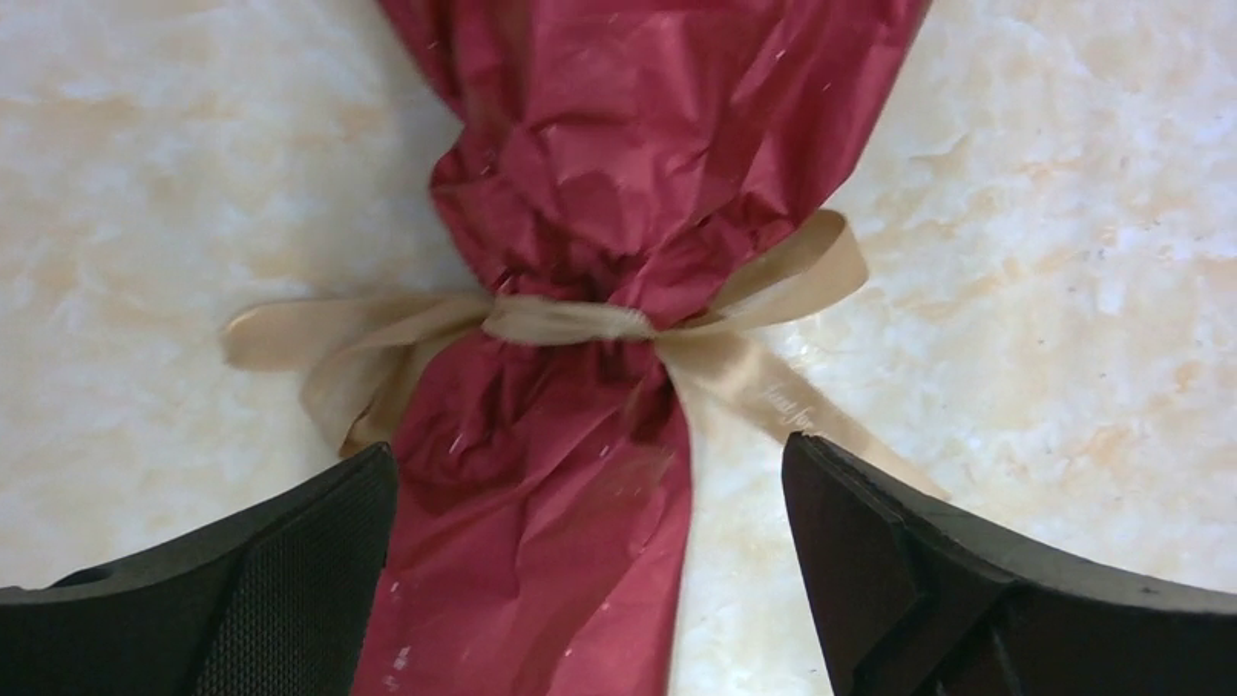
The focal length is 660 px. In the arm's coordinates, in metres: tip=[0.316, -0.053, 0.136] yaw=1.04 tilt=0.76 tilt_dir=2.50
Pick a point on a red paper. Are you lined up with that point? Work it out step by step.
Red paper: pixel (670, 115)
Where the gripper would land, going straight down: (581, 418)
Offset right in the image ≈ 0.024 m
Offset up in the image ≈ 0.084 m
Image right, in the arm's axes = (cos(yaw), sin(yaw)) = (cos(1.04), sin(1.04)) = (0.506, 0.862)
Image up, in the arm's axes = (-sin(yaw), cos(yaw)) = (-0.862, 0.506)
Move = offset right × image right + offset up × image up = 0.024 × (0.506, 0.862) + 0.084 × (-0.862, 0.506) = (-0.060, 0.063) m
Goal = tip + move = (0.316, -0.053) + (-0.060, 0.063) = (0.256, 0.010) m
Distance to move = √((-0.060)² + 0.063²) = 0.087 m
Lined up (within 0.02 m)? 0.087 ≥ 0.02, so no
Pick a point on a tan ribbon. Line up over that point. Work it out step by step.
Tan ribbon: pixel (373, 338)
Where the gripper would land, going straight down: (581, 418)
Offset right in the image ≈ -0.071 m
Offset up in the image ≈ 0.019 m
Image right, in the arm's axes = (cos(yaw), sin(yaw)) = (cos(1.04), sin(1.04)) = (0.506, 0.862)
Image up, in the arm's axes = (-sin(yaw), cos(yaw)) = (-0.862, 0.506)
Move = offset right × image right + offset up × image up = -0.071 × (0.506, 0.862) + 0.019 × (-0.862, 0.506) = (-0.052, -0.052) m
Goal = tip + move = (0.316, -0.053) + (-0.052, -0.052) = (0.264, -0.105) m
Distance to move = √((-0.052)² + (-0.052)²) = 0.074 m
Already lined up (within 0.02 m)? 0.074 ≥ 0.02, so no
